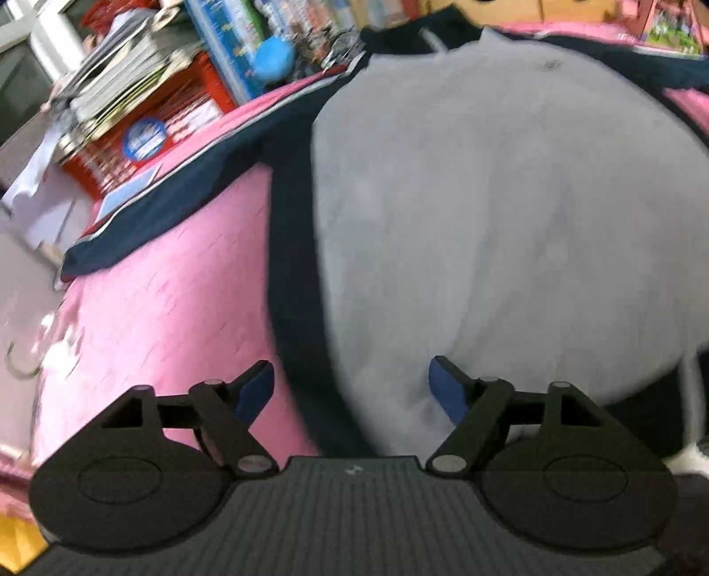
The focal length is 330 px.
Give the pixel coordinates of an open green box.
I can't spot any open green box.
